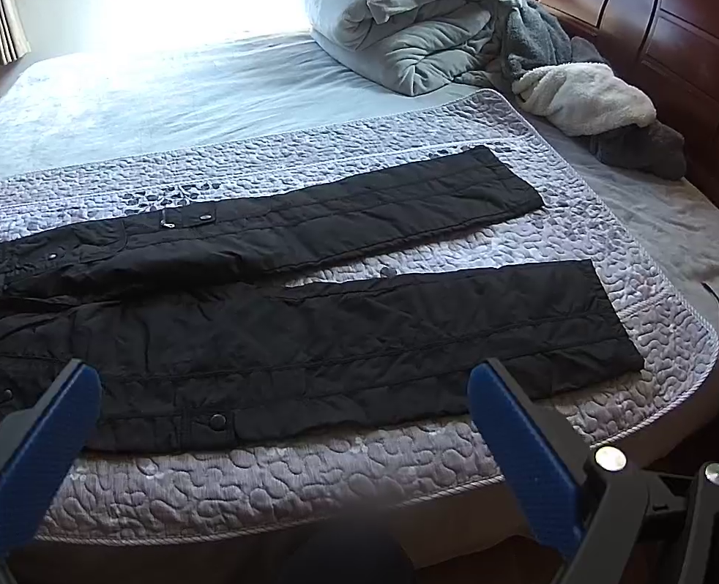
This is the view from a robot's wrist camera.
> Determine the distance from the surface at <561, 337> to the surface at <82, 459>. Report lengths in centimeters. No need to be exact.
60
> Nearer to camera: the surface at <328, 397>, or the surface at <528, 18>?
surface at <328, 397>
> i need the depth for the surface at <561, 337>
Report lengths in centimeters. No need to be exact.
55
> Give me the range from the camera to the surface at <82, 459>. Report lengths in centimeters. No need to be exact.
40
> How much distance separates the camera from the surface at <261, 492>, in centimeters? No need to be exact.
41
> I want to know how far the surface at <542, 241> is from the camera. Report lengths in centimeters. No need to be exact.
69
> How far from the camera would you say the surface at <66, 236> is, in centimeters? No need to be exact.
62
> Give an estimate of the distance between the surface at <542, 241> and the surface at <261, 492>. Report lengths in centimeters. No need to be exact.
56
